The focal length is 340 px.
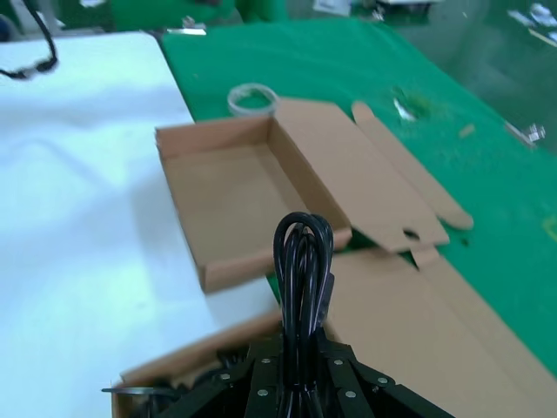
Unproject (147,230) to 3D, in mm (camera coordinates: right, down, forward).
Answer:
(-170, 24, 436)

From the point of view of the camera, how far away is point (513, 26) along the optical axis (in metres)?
3.075

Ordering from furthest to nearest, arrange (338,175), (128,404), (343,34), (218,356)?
(343,34), (338,175), (218,356), (128,404)

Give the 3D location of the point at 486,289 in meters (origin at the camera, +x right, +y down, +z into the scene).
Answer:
(0.265, 0.100, 0.433)

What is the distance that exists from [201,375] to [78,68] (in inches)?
24.91

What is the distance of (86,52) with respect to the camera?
69.7cm

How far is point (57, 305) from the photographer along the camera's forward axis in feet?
1.189

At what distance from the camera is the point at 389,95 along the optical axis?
27.99 inches

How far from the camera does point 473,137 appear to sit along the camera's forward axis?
2.111 feet

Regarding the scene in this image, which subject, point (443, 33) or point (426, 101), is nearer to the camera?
point (426, 101)

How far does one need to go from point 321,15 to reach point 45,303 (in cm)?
300.2

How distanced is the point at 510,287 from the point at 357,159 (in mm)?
272

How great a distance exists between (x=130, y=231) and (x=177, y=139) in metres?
0.150

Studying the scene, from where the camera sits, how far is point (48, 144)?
515 mm

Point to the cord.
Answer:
[302,260]

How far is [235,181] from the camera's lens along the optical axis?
0.504m

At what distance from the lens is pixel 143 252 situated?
414 mm

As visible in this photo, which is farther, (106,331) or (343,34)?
(343,34)
